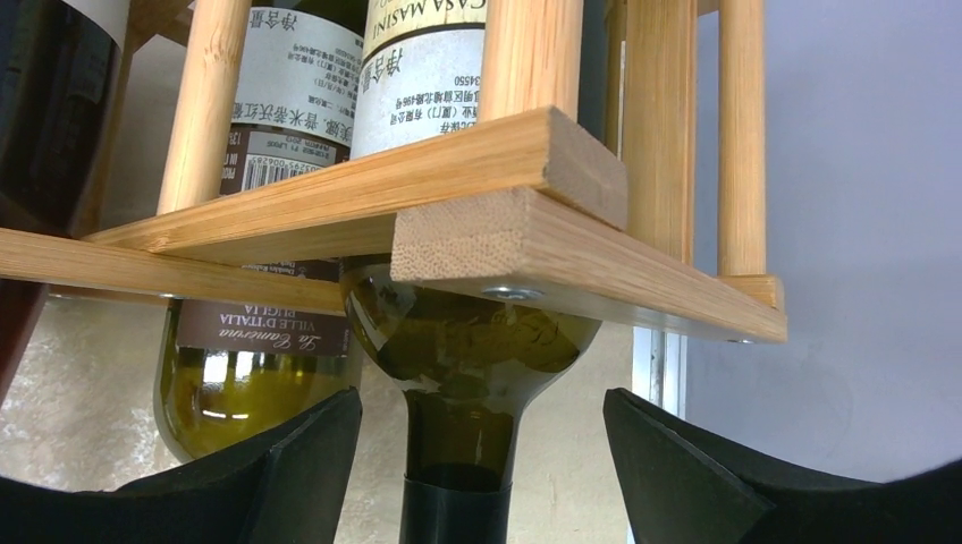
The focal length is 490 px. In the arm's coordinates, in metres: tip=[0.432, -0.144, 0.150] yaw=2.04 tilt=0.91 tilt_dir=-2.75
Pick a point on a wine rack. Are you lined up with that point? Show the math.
Wine rack: pixel (509, 210)
Where the gripper would land, going straight down: (481, 399)
Error right in the picture ~ -0.007 m, after correcting for the viewing angle (in raw pixels, the point is right of the landing spot)
Error up in the picture ~ 0.025 m
Picture right, in the arm's axes = (cos(yaw), sin(yaw)) = (cos(2.04), sin(2.04)) = (-0.452, 0.892)
Picture up, in the arm's axes = (-sin(yaw), cos(yaw)) = (-0.892, -0.452)
Move = error right * picture right + error up * picture up = -0.007 * (-0.452, 0.892) + 0.025 * (-0.892, -0.452) = (-0.019, -0.018) m
Goal = tip + move = (0.432, -0.144) + (-0.019, -0.018) = (0.413, -0.162) m
Distance to move = sqrt((-0.019)**2 + (-0.018)**2) = 0.026 m
Lined up (within 0.02 m)? 0.026 >= 0.02, so no
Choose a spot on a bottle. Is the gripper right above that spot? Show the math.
Bottle: pixel (255, 359)
Where the gripper would land, going straight down: (481, 399)
Error right in the picture ~ -0.075 m
Error up in the picture ~ 0.012 m
Picture right, in the arm's axes = (cos(yaw), sin(yaw)) = (cos(2.04), sin(2.04)) = (-0.452, 0.892)
Picture up, in the arm's axes = (-sin(yaw), cos(yaw)) = (-0.892, -0.452)
Move = error right * picture right + error up * picture up = -0.075 * (-0.452, 0.892) + 0.012 * (-0.892, -0.452) = (0.023, -0.072) m
Goal = tip + move = (0.432, -0.144) + (0.023, -0.072) = (0.455, -0.216) m
Distance to move = sqrt(0.023**2 + (-0.072)**2) = 0.076 m
Lined up (within 0.02 m)? 0.076 >= 0.02, so no
